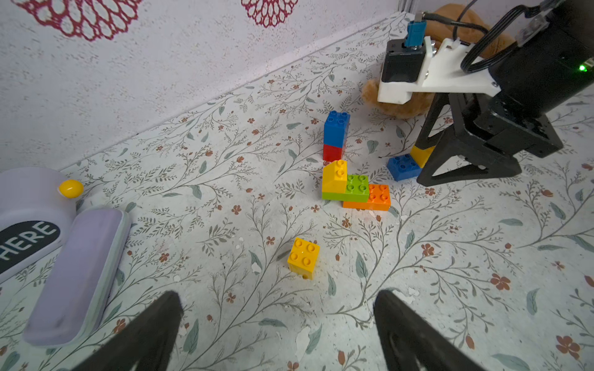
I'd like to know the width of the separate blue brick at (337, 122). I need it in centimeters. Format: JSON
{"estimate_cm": 3.5}
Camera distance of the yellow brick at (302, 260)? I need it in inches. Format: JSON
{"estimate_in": 9.7}
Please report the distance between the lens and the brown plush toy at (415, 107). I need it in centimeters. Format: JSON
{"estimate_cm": 34.6}
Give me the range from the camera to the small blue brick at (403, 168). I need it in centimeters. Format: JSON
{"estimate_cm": 31.6}
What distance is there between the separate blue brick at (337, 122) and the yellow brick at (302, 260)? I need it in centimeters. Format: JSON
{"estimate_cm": 19.5}
